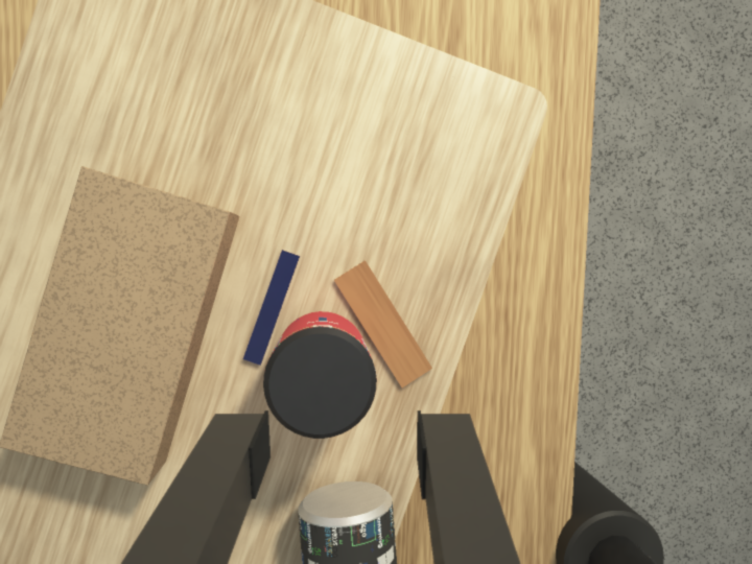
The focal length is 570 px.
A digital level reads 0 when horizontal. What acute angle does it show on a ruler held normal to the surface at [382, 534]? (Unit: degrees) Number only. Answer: 44
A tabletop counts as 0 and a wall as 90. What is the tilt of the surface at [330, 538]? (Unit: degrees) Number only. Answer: 20
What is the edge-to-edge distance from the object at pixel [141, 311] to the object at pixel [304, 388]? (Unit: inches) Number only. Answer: 2.4
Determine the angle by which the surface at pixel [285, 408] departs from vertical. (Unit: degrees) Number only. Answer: 90
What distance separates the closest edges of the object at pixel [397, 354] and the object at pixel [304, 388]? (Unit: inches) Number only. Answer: 0.2
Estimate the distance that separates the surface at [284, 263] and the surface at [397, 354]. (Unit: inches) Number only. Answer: 4.7
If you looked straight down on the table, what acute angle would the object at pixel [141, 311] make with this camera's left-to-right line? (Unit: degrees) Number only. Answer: 73
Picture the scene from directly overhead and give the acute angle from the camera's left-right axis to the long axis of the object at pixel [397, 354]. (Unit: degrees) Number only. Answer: 58
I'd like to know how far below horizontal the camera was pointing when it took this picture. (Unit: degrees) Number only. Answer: 84
